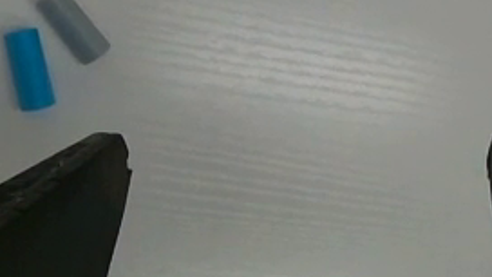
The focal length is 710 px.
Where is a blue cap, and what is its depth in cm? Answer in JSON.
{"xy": [26, 49], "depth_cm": 25.9}
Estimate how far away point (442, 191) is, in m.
0.363
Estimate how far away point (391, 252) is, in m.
0.349
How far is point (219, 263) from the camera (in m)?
0.306
